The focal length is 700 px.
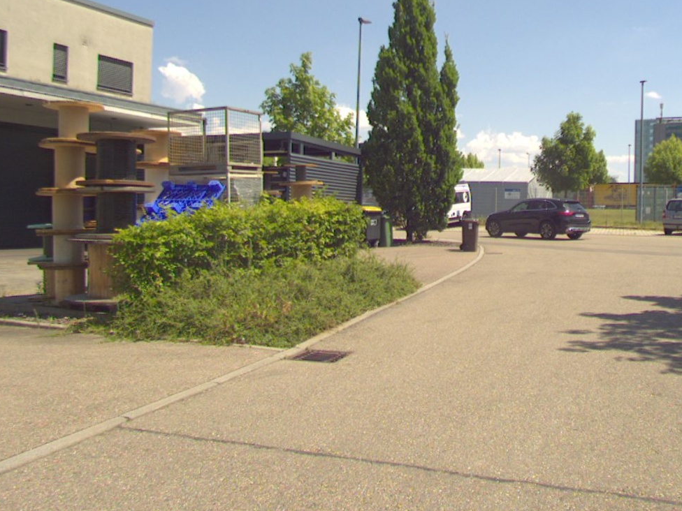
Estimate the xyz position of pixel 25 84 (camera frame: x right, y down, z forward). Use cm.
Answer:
(-945, -507, 2215)

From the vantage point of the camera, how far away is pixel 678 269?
594 inches

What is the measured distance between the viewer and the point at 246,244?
32.4 feet

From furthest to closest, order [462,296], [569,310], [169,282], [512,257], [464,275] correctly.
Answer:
[512,257], [464,275], [462,296], [569,310], [169,282]

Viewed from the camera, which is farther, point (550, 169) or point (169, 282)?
point (550, 169)

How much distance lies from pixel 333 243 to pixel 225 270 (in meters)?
2.87

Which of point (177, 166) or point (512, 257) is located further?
point (512, 257)

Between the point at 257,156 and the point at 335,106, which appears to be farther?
the point at 335,106

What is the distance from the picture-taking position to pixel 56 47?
86.1 feet

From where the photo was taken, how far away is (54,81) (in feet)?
86.8

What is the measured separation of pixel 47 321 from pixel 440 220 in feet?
55.5

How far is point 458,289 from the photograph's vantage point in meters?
12.3

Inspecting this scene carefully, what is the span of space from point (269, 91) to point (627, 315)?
2403 cm

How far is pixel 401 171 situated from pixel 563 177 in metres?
15.0

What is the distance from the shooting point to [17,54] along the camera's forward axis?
25091 millimetres

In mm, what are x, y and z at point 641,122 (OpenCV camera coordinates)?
(15920, -6799, 35002)

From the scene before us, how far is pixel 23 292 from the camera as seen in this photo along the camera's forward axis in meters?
12.6

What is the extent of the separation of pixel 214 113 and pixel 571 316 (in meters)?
5.99

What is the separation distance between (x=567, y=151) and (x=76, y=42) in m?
23.2

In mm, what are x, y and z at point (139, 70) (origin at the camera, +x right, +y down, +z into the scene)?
(-8169, -7439, 29361)

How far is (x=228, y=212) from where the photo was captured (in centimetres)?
964

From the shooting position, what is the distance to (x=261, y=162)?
11387mm

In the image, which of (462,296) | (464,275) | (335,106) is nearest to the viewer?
(462,296)
